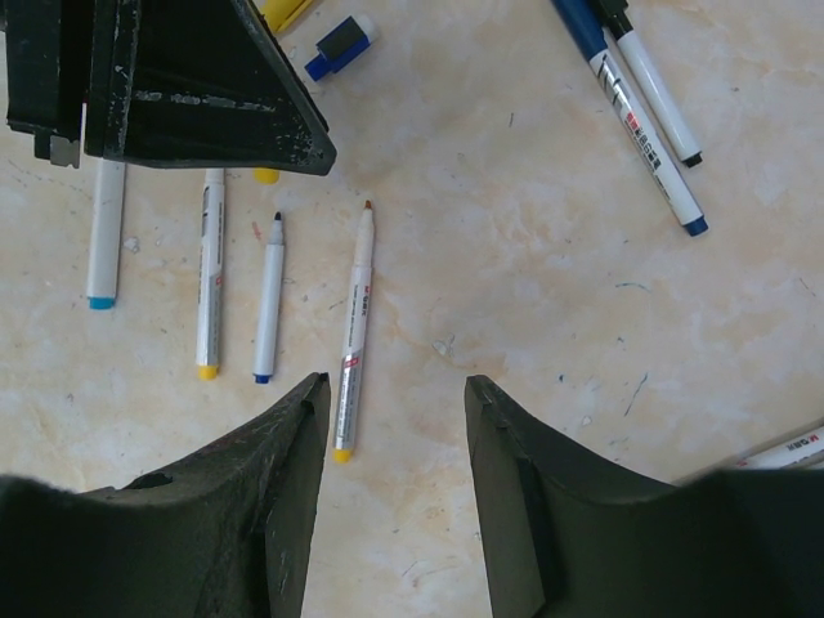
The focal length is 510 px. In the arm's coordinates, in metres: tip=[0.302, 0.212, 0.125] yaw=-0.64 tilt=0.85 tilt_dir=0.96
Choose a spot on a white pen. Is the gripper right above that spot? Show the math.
White pen: at (273, 267)
Where the gripper would land: (407, 347)
Gap right in the image ≈ -0.068 m
Gap up in the image ≈ 0.041 m
Image right, in the arm's axes = (cos(yaw), sin(yaw)) = (cos(-0.64), sin(-0.64)) = (0.802, -0.597)
Image up, in the arm's axes = (-sin(yaw), cos(yaw)) = (0.597, 0.802)
Move = gap right × image right + gap up × image up = -0.068 × (0.802, -0.597) + 0.041 × (0.597, 0.802) = (-0.030, 0.073) m
Goal = tip + move = (0.302, 0.212) + (-0.030, 0.073) = (0.272, 0.285) m
Distance to move = √((-0.030)² + 0.073²) = 0.079 m
Lined up (within 0.02 m)? 0.079 ≥ 0.02, so no
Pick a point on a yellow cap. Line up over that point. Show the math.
Yellow cap: at (207, 372)
Where the gripper would land: (407, 347)
Gap right in the image ≈ -0.102 m
Gap up in the image ≈ -0.014 m
Image right, in the arm's axes = (cos(yaw), sin(yaw)) = (cos(-0.64), sin(-0.64)) = (0.802, -0.597)
Image up, in the arm's axes = (-sin(yaw), cos(yaw)) = (0.597, 0.802)
Move = gap right × image right + gap up × image up = -0.102 × (0.802, -0.597) + (-0.014) × (0.597, 0.802) = (-0.090, 0.050) m
Goal = tip + move = (0.302, 0.212) + (-0.090, 0.050) = (0.212, 0.262) m
Distance to move = √((-0.090)² + 0.050²) = 0.103 m
Lined up already (within 0.02 m)? 0.103 ≥ 0.02, so no
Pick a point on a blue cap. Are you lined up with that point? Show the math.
Blue cap: at (98, 303)
Where the gripper would land: (407, 347)
Gap right in the image ≈ -0.159 m
Gap up in the image ≈ 0.021 m
Image right, in the arm's axes = (cos(yaw), sin(yaw)) = (cos(-0.64), sin(-0.64)) = (0.802, -0.597)
Image up, in the arm's axes = (-sin(yaw), cos(yaw)) = (0.597, 0.802)
Move = gap right × image right + gap up × image up = -0.159 × (0.802, -0.597) + 0.021 × (0.597, 0.802) = (-0.115, 0.112) m
Goal = tip + move = (0.302, 0.212) + (-0.115, 0.112) = (0.187, 0.324) m
Distance to move = √((-0.115)² + 0.112²) = 0.161 m
Lined up (within 0.02 m)? 0.161 ≥ 0.02, so no
